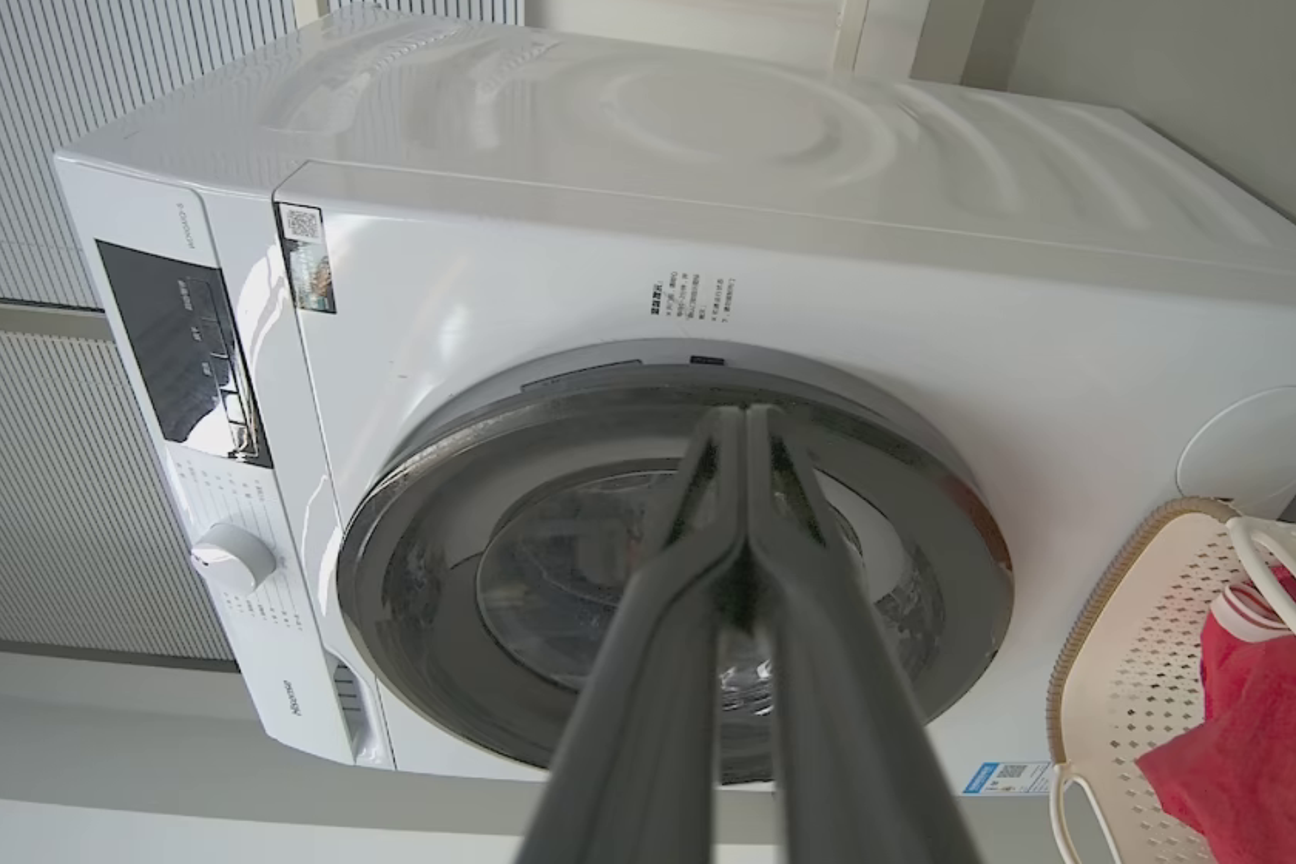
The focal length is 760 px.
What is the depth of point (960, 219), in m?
0.494
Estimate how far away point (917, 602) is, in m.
0.551
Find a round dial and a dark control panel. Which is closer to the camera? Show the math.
Round dial: at (230, 556), depth ~ 55.1 cm
Dark control panel: at (182, 347), depth ~ 46.3 cm
Depths: 46.3 < 55.1
Answer: dark control panel
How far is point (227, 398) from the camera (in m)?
0.482
